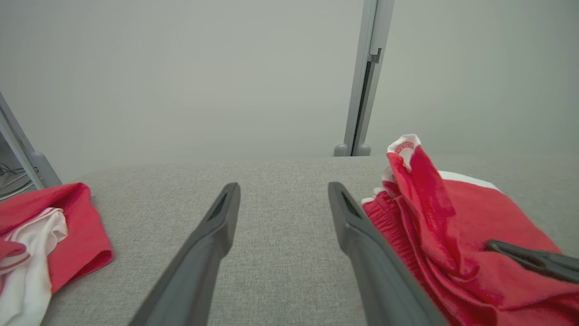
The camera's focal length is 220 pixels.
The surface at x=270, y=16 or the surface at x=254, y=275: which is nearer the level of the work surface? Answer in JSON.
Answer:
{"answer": "surface at x=254, y=275"}
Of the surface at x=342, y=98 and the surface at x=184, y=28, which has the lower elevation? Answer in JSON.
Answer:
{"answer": "surface at x=342, y=98"}
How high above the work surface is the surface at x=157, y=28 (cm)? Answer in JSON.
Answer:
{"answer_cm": 21}
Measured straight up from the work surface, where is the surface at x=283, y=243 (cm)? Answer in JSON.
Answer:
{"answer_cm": 0}
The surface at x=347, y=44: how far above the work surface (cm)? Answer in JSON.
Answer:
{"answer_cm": 16}
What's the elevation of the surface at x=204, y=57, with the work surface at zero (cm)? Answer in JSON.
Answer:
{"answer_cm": 14}
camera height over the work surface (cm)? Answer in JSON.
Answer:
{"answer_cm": 16}
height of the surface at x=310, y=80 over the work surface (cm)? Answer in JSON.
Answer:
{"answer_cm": 8}
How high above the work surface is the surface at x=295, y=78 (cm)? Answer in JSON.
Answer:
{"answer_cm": 9}
